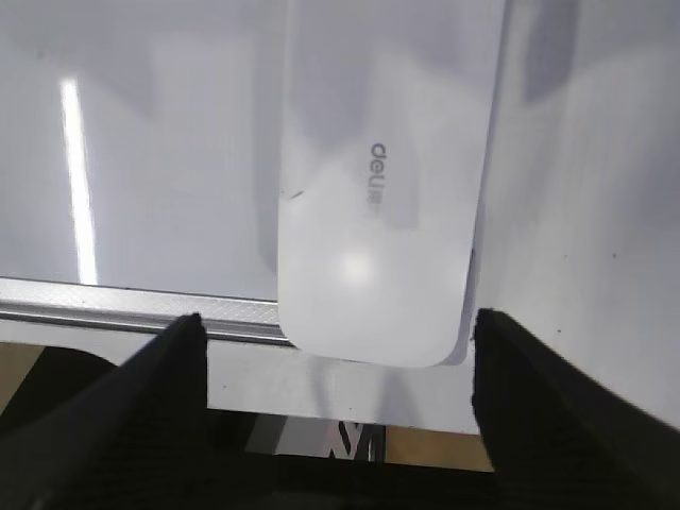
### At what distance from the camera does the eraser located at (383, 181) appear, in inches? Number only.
6.3

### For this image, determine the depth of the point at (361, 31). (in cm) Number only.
15.3

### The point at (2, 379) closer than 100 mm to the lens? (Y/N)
N

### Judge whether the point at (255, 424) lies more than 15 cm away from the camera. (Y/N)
Y

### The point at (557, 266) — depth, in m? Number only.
0.203

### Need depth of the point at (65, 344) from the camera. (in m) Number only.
0.239

